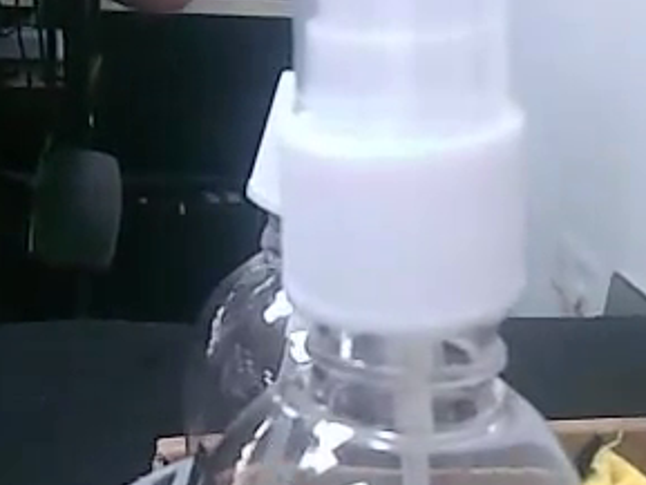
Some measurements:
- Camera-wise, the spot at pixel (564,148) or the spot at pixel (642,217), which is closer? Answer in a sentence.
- Between the spot at pixel (564,148) and the spot at pixel (642,217), the one more in the foreground is the spot at pixel (642,217).
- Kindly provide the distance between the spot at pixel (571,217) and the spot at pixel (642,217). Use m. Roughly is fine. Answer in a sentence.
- The spot at pixel (642,217) lies at a distance from the spot at pixel (571,217) of about 0.2 m.
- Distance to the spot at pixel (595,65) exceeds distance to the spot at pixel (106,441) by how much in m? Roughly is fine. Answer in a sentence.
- Along the viewing axis, the spot at pixel (595,65) lies beyond the spot at pixel (106,441) by 1.1 m.
